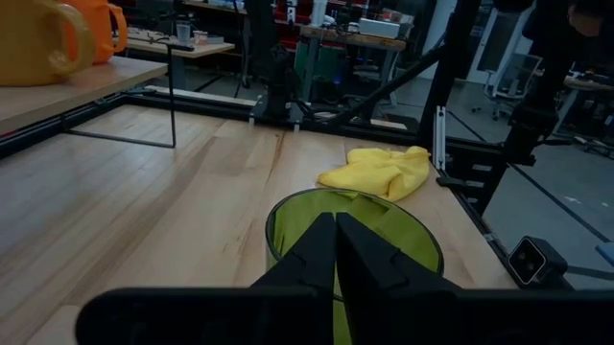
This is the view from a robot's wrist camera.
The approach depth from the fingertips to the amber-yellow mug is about 22.6 cm.
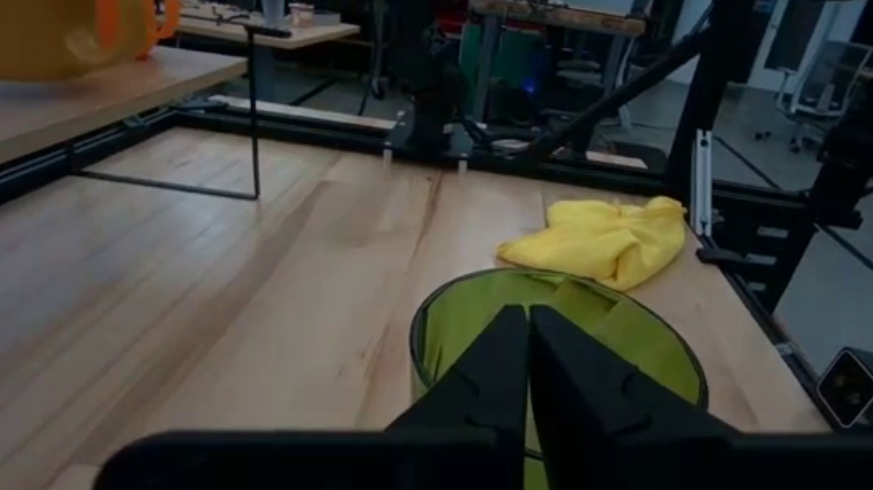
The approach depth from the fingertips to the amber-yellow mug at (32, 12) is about 23.0 cm.
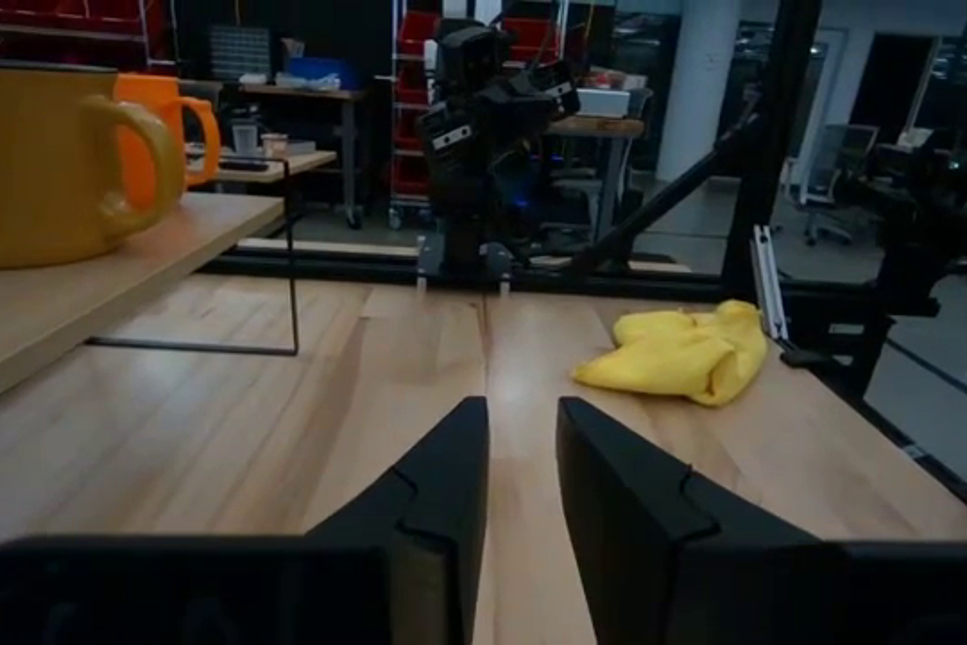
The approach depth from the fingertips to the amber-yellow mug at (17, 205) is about 18.5 cm.
